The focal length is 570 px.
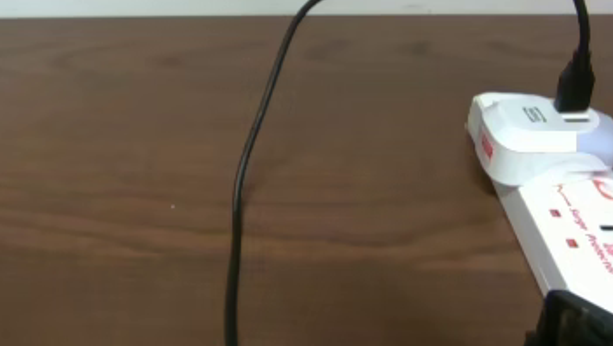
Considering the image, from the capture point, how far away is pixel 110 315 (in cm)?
28.0

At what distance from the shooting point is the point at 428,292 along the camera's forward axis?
0.30 metres

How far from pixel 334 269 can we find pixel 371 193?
6.8 cm

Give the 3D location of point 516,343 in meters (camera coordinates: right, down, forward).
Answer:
(0.094, 0.077, 0.276)

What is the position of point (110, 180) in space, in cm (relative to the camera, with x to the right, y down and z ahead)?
(-13.0, 0.5, 36.4)

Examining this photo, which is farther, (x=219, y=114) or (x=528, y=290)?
(x=219, y=114)

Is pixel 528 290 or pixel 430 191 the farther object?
pixel 430 191

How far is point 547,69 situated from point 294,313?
0.32 meters

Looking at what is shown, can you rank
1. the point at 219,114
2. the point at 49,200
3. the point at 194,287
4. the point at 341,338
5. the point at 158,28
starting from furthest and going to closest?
the point at 158,28 → the point at 219,114 → the point at 49,200 → the point at 194,287 → the point at 341,338

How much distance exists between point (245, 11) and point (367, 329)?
0.41 metres

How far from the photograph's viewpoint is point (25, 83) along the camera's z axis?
0.47 m

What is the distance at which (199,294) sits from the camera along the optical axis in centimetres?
29.2

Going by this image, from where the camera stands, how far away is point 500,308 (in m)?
0.29

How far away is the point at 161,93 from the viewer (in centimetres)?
45.3

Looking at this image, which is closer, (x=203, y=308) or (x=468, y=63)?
(x=203, y=308)

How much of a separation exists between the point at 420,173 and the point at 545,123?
3.16 inches

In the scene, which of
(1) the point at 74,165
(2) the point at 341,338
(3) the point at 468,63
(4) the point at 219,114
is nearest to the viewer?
(2) the point at 341,338

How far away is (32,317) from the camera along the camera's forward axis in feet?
0.91

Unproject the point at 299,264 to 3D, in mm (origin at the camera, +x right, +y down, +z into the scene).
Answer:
(-5, 49, 311)

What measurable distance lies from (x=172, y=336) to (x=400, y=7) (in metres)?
0.44

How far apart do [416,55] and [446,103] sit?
0.08m

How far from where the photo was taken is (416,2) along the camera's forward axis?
1.932ft

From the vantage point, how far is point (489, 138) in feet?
1.09
